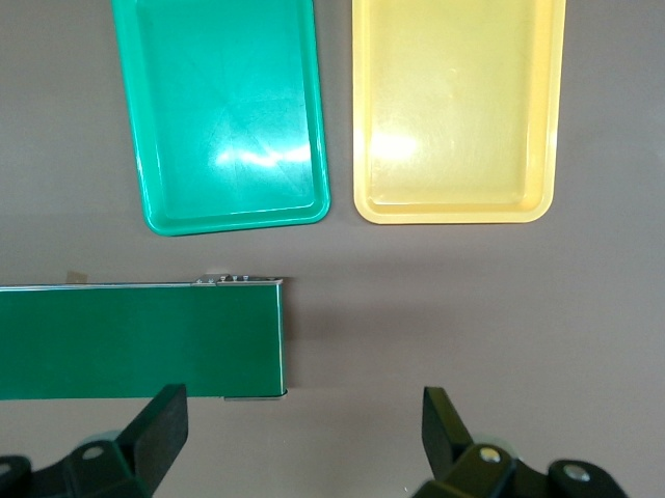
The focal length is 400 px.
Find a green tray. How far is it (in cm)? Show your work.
Location: (220, 73)
Endpoints: (129, 119), (320, 101)
Apparent size = √((320 − 129)² + (119 − 101)²) = 192 px
True size ≈ 25.2 cm
Distance from the camera = focal length × true size / apparent size = 400 × 25.2 / 192 = 52.5 cm
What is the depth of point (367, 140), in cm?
54.2
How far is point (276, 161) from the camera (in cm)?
55.2
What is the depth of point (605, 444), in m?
0.61
